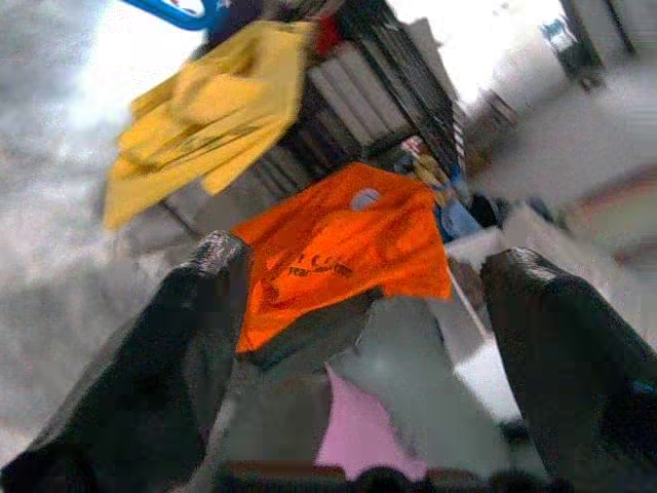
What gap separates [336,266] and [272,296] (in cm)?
15.2

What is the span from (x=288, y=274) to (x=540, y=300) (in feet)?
2.635

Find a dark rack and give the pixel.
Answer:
[385, 77]

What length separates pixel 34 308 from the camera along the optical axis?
0.852 meters

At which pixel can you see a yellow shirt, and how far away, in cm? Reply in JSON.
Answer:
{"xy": [200, 117], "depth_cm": 74.2}

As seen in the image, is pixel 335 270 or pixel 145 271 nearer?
pixel 335 270

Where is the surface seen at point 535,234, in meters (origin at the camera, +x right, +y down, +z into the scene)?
(0.521, -0.015, 1.037)

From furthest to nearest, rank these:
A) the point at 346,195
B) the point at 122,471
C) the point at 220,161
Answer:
1. the point at 346,195
2. the point at 220,161
3. the point at 122,471

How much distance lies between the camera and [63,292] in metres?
0.921

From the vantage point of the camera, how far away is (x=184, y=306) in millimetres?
70

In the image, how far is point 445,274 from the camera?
2.571 feet

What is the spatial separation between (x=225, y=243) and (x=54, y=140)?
1.288 metres

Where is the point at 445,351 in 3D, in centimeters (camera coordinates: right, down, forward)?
(29.4, 27.8, 103.6)

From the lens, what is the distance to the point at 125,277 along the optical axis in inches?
42.55

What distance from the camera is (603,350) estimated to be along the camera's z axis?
0.065 metres

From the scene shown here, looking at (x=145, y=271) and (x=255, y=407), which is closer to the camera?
(x=255, y=407)

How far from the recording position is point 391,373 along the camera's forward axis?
2.834ft

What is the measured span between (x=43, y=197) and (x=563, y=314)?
3.903 ft

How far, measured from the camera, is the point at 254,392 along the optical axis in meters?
0.960

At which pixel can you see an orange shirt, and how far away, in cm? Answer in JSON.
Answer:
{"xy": [339, 241], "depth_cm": 86.3}
